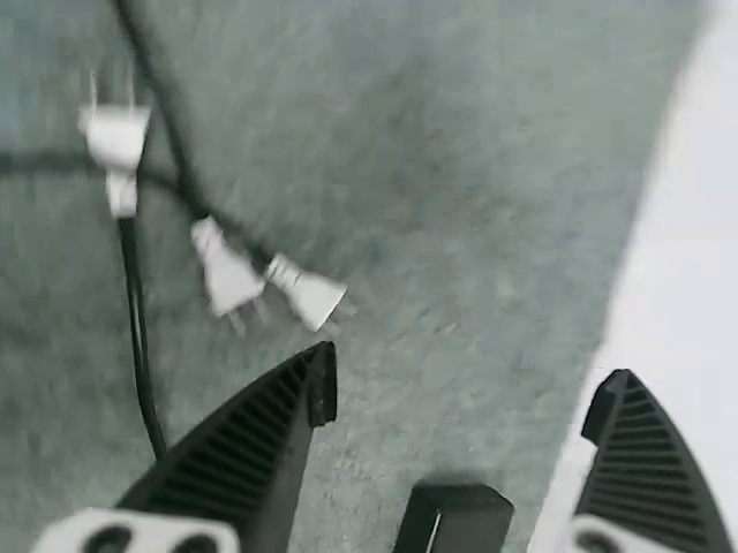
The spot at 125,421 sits two hundred thirty-three millimetres from the camera.
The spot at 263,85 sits two hundred fifty-two millimetres from the camera.
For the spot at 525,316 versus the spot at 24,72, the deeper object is the spot at 525,316.
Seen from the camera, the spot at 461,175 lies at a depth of three hundred twenty-nine millimetres.
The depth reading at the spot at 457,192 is three hundred twenty-eight millimetres.
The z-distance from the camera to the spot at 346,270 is two hundred eighty-nine millimetres.
